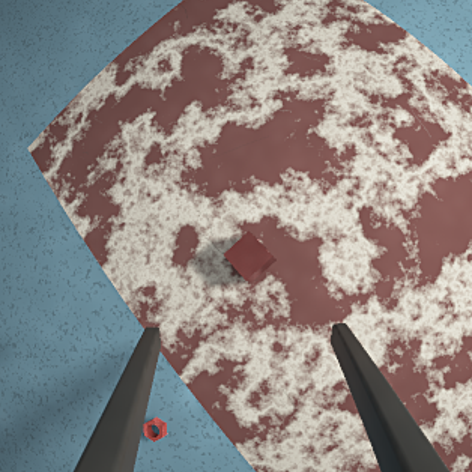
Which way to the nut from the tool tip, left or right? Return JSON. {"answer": "left"}
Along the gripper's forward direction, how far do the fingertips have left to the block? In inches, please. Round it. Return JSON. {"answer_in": 4}
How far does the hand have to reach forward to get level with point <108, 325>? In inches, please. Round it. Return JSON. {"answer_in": 5}
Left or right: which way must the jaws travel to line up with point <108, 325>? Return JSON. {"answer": "left"}
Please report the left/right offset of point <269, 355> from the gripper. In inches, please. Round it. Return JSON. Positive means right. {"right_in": 1}
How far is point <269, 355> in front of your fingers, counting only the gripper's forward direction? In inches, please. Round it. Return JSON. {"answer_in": 3}
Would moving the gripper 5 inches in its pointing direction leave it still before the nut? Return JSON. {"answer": false}
